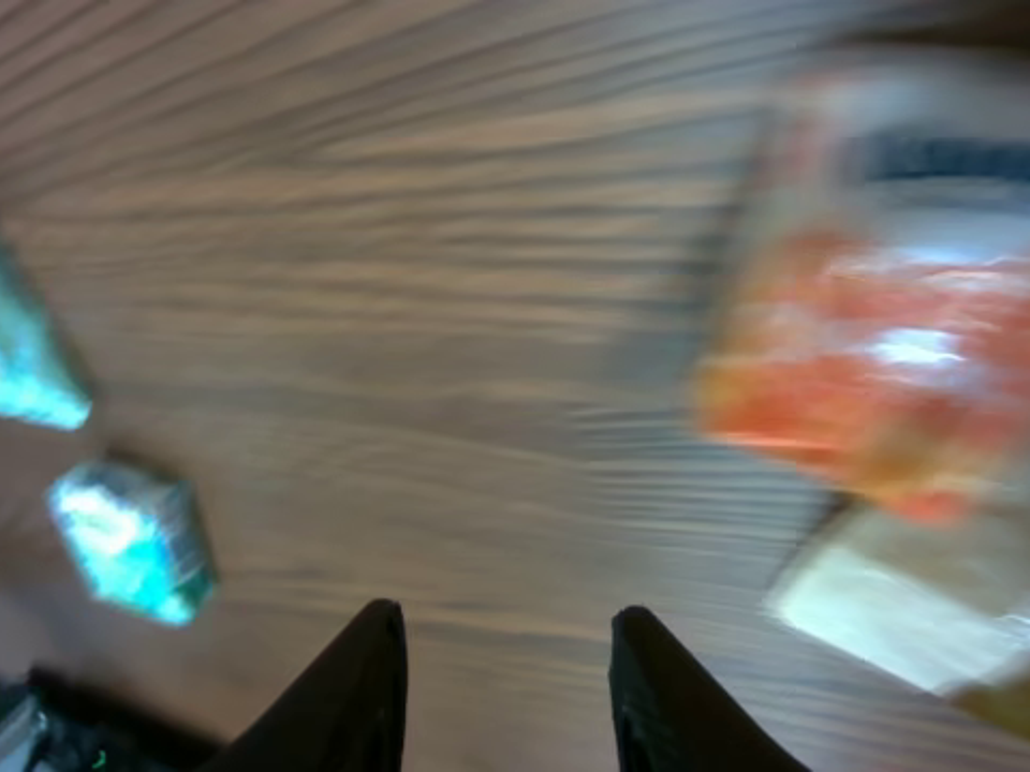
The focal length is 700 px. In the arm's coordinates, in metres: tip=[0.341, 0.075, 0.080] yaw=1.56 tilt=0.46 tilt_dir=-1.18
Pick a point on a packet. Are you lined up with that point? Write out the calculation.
Packet: at (973, 172)
Where the gripper would land: (675, 338)
Offset right in the image: about 0.046 m
Offset up in the image: about 0.046 m
Image right, in the arm's axes = (cos(yaw), sin(yaw)) = (cos(1.56), sin(1.56)) = (0.011, 1.000)
Image up, in the arm's axes = (-sin(yaw), cos(yaw)) = (-1.000, 0.011)
Move = offset right * image right + offset up * image up = 0.046 * (0.011, 1.000) + 0.046 * (-1.000, 0.011) = (-0.045, 0.047) m
Goal = tip + move = (0.341, 0.075) + (-0.045, 0.047) = (0.296, 0.122) m
Length of the move = sqrt((-0.045)^2 + 0.047^2) = 0.065 m
Lined up (within 0.02 m)? 0.065 >= 0.02, so no
